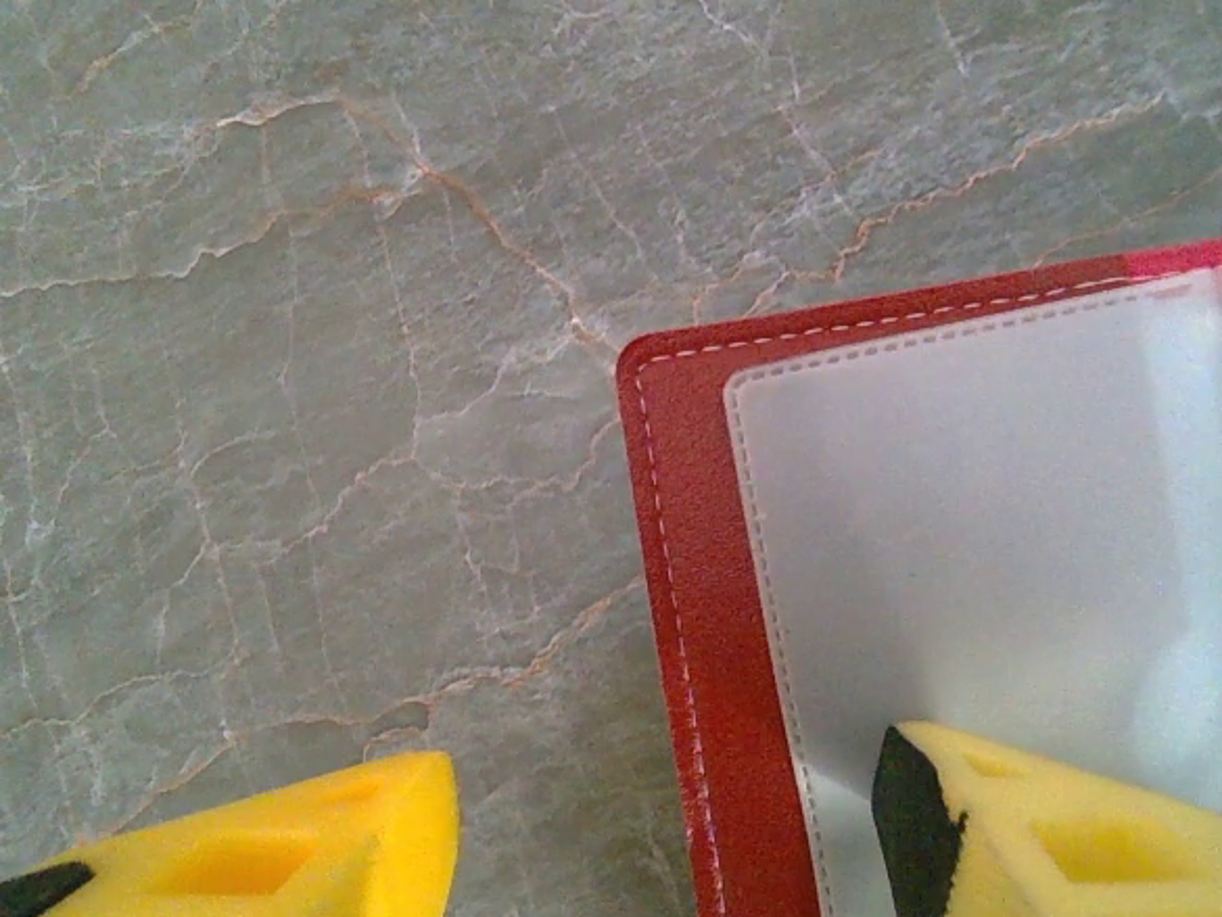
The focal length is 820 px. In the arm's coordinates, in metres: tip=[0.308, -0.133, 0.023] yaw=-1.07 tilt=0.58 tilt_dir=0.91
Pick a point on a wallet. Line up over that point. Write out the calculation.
Wallet: at (690, 590)
Spot straight below the gripper: (682, 754)
Gap right in the picture ~ 0.002 m
Gap up in the picture ~ 0.021 m
Picture right, in the arm's axes = (cos(yaw), sin(yaw)) = (cos(-1.07), sin(-1.07)) = (0.480, -0.877)
Picture up, in the arm's axes = (-sin(yaw), cos(yaw)) = (0.877, 0.480)
Move = gap right * picture right + gap up * picture up = 0.002 * (0.480, -0.877) + 0.021 * (0.877, 0.480) = (0.019, 0.008) m
New position = tip + move = (0.308, -0.133) + (0.019, 0.008) = (0.327, -0.125) m
Length of the move = sqrt(0.019**2 + 0.008**2) = 0.021 m
Lined up before the move (within 0.02 m)? 0.021 >= 0.02, so no
